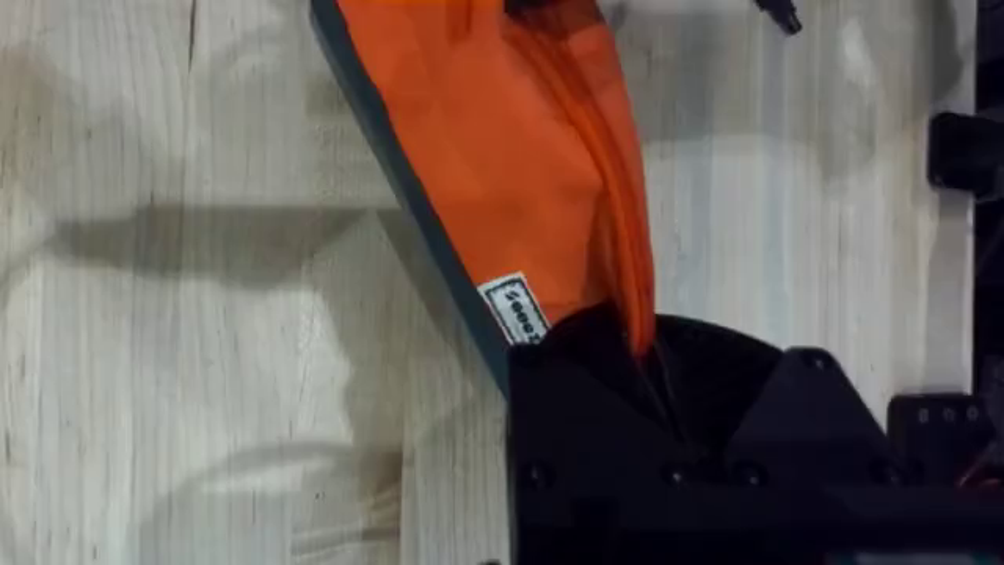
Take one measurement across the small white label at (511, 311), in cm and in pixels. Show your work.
True span ≈ 1.6 cm
Edge pixels: (496, 320), (535, 300)
Span in the image = √((535 − 496)² + (320 − 300)²) = 44 px
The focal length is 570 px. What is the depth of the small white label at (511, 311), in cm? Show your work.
Depth = focal length × true span / span in the image = 570 × 1.6 / 44 = 20.7 cm
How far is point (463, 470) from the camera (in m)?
0.26
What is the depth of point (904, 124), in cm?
34.9
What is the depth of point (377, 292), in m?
0.25
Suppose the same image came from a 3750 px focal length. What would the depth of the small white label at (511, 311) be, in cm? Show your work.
Depth = focal length × true span / span in the image = 3750 × 1.6 / 44 = 136.4 cm
